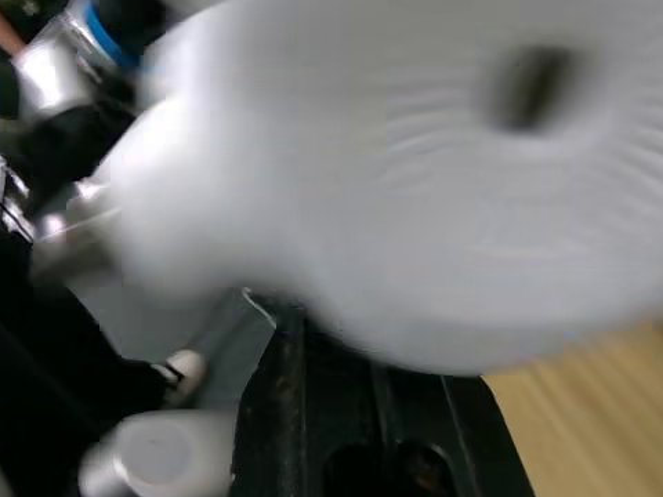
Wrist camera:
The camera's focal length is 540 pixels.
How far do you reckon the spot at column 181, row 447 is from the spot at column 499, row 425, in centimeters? 39.2 cm.
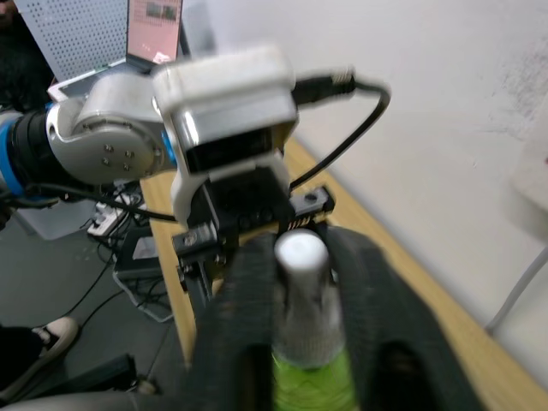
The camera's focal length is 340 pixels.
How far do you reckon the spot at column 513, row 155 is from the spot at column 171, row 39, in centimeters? 87.5 cm.
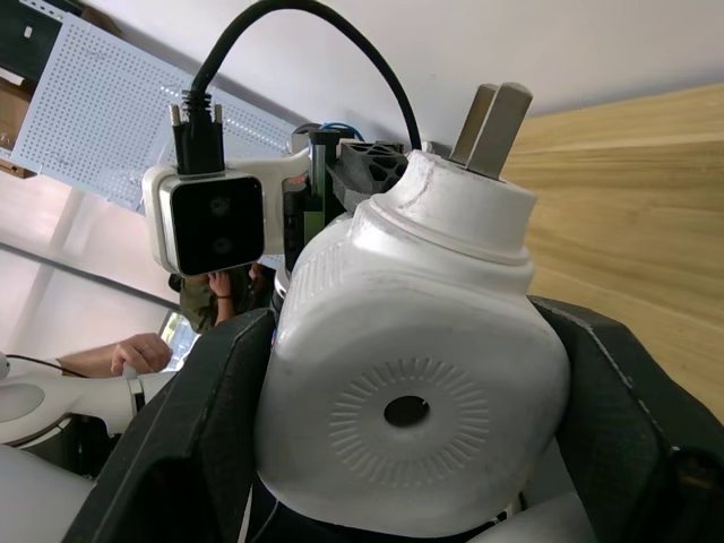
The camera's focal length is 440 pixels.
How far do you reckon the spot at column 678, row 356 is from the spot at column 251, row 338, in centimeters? 31.9 cm.
